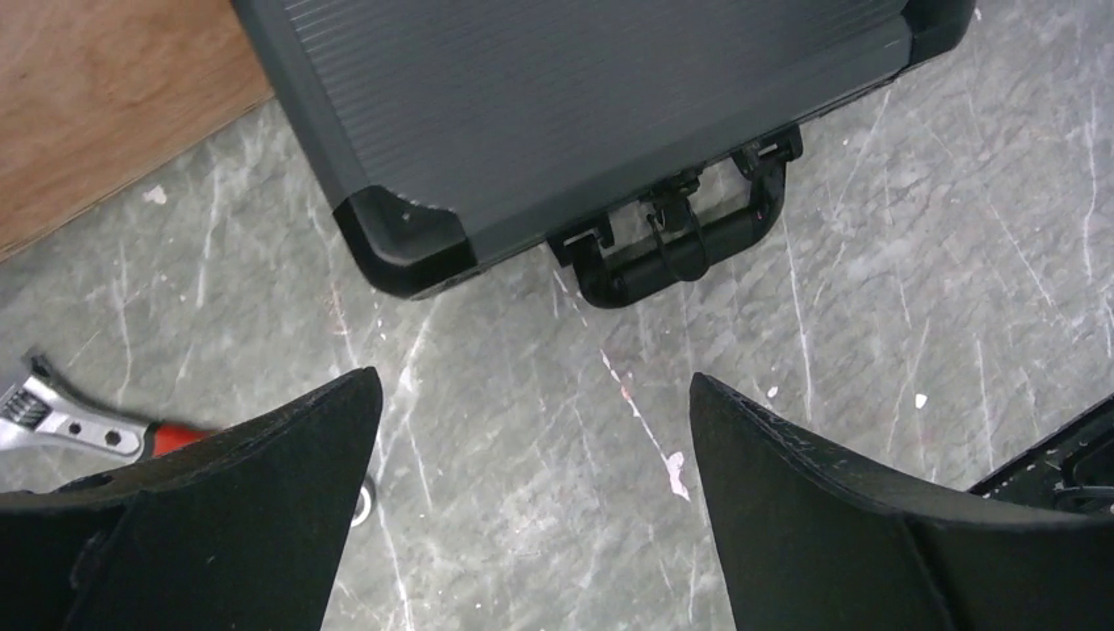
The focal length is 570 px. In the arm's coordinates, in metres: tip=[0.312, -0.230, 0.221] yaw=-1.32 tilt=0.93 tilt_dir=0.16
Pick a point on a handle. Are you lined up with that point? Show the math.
Handle: pixel (683, 243)
Going straight down, the gripper lands at: (506, 357)
Gap right in the picture ~ 0.103 m
Gap up in the picture ~ 0.069 m
Picture right, in the arm's axes = (cos(yaw), sin(yaw)) = (cos(-1.32), sin(-1.32)) = (0.248, -0.969)
Picture up, in the arm's axes = (-sin(yaw), cos(yaw)) = (0.969, 0.248)
Move = gap right * picture right + gap up * picture up = 0.103 * (0.248, -0.969) + 0.069 * (0.969, 0.248) = (0.092, -0.083) m
New position = tip + move = (0.312, -0.230) + (0.092, -0.083) = (0.404, -0.313) m
Length of the move = sqrt(0.092**2 + (-0.083)**2) = 0.124 m
Lined up (within 0.02 m)? 0.124 >= 0.02, so no
